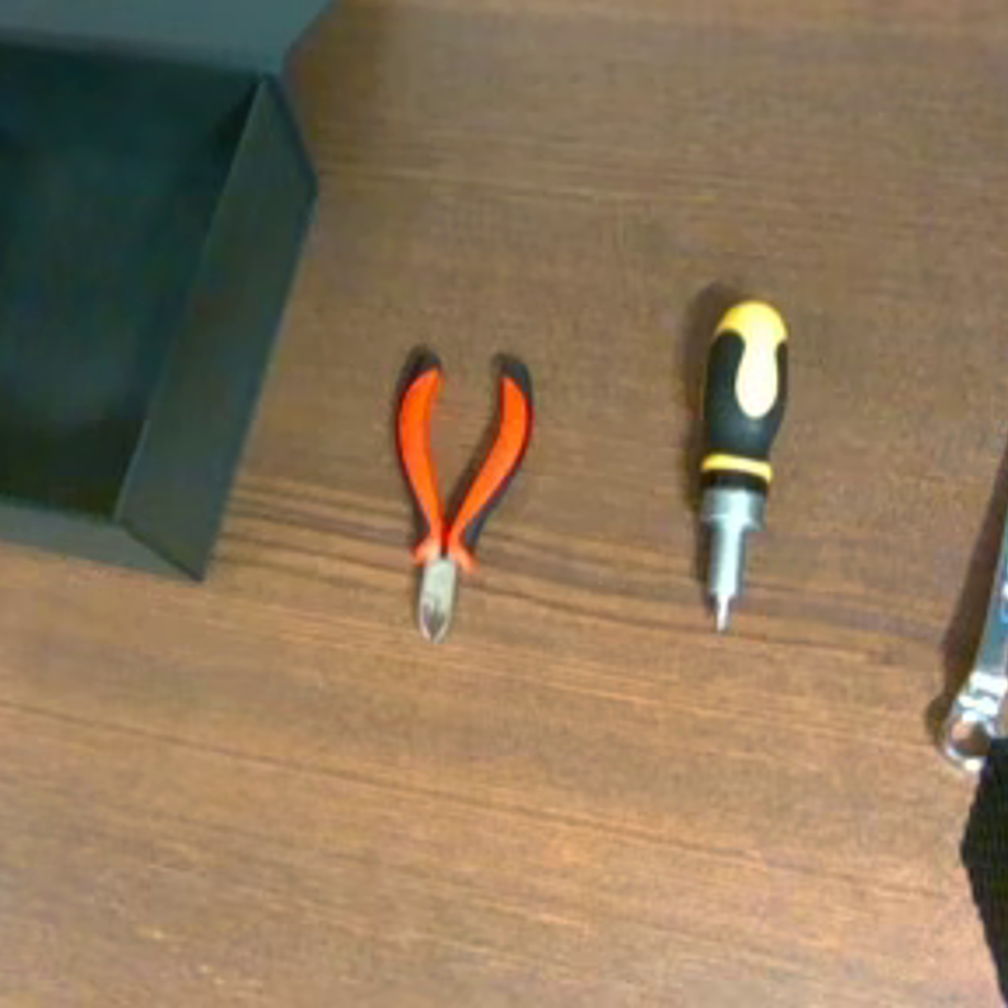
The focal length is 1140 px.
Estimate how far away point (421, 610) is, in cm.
42.1
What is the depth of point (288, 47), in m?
0.439
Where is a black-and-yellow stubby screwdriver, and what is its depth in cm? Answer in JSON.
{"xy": [747, 383], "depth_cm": 41.2}
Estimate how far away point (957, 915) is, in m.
0.366
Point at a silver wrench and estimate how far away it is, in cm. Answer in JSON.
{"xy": [971, 715], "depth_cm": 38.5}
